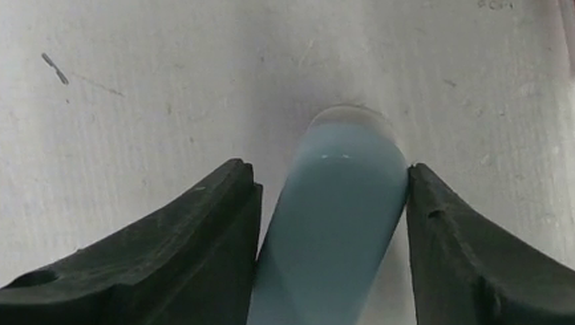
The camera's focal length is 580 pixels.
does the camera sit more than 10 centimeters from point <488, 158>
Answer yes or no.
yes
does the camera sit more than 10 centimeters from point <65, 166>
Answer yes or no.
yes
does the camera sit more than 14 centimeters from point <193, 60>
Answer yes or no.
yes
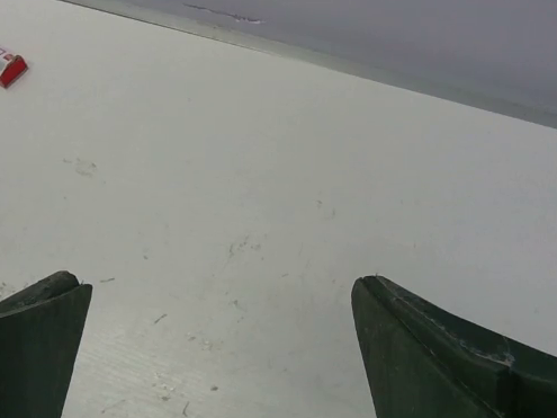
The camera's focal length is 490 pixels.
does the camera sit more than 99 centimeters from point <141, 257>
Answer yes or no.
no
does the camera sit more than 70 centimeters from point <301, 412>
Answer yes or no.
no
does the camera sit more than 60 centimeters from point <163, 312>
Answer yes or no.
no
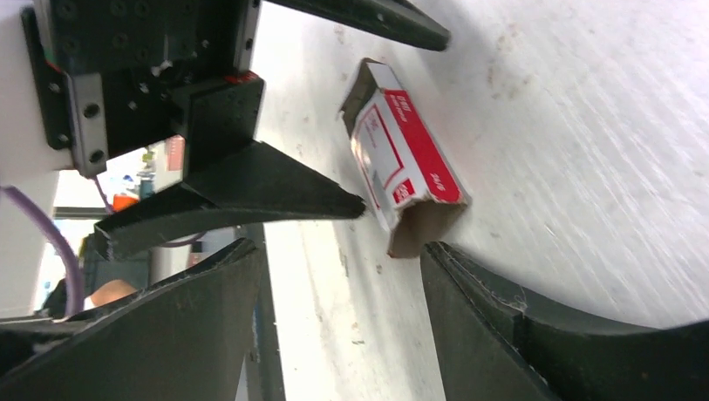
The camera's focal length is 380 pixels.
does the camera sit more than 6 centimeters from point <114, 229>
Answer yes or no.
yes
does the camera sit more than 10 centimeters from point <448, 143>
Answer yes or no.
yes
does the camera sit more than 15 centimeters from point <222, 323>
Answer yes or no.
no
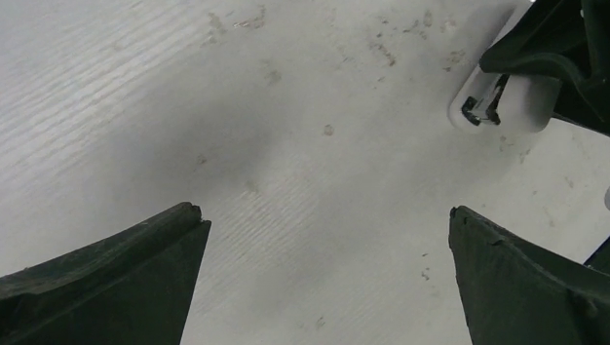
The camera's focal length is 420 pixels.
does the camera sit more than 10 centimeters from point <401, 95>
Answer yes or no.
yes
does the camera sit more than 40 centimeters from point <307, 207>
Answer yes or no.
no
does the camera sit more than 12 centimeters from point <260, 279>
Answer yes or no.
yes
